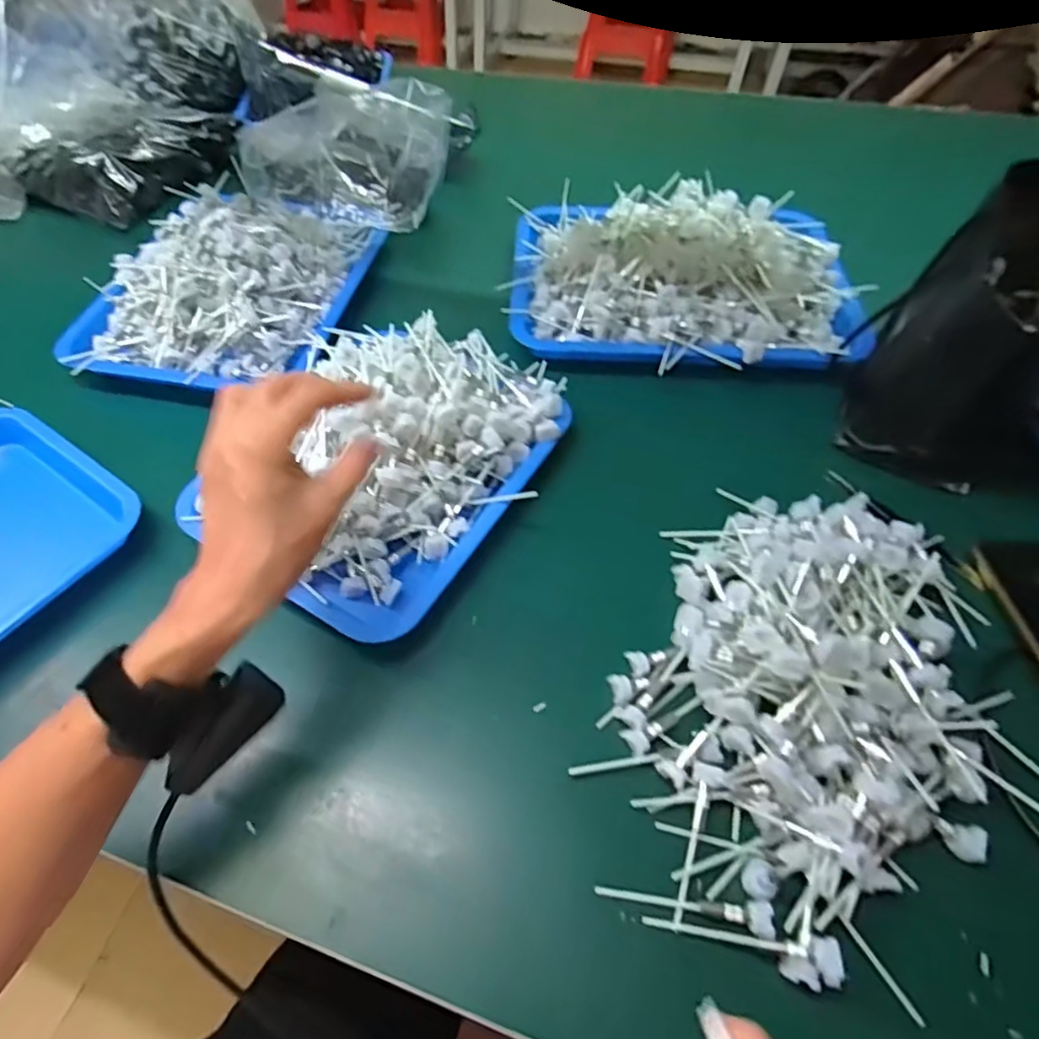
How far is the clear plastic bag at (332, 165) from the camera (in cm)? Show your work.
Edge pixels: (237, 155), (448, 155)
True size ≈ 23.7 cm
Size in the image = 448 − 237 = 211 px
Focal length ≈ 620 px
Depth = focal length × true size / size in the image = 620 × 23.7 / 211 = 69.6 cm
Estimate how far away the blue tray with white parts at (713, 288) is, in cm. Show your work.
Edge pixels: (511, 299), (854, 290)
True size ≈ 33.8 cm
Size in the image = √((854 − 511)² + (299 − 290)²) = 343 px
Depth = focal length × true size / size in the image = 620 × 33.8 / 343 = 61.1 cm
